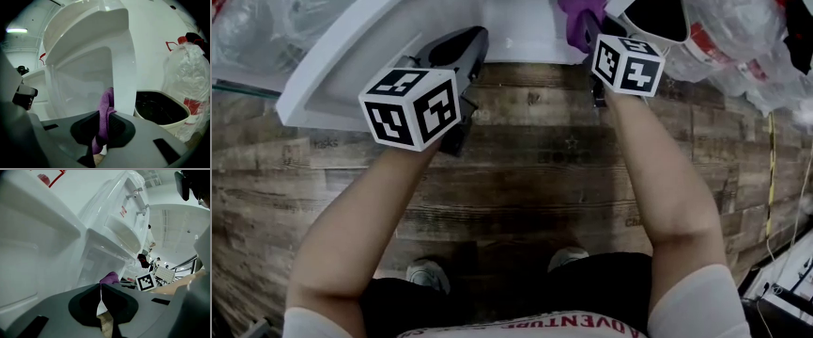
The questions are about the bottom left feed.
The estimated depth of the spot at x=140, y=294 from the camera is 6 centimeters.
From the camera's viewpoint, the closer of the spot at x=108, y=204 and the spot at x=69, y=261 is the spot at x=69, y=261.
Measured from the camera, the spot at x=103, y=230 is 12 centimeters away.
Of the spot at x=80, y=239 and the spot at x=134, y=238, the shallower in depth is the spot at x=80, y=239.
The distance from the camera to the spot at x=150, y=276 comes out to 18 centimeters.
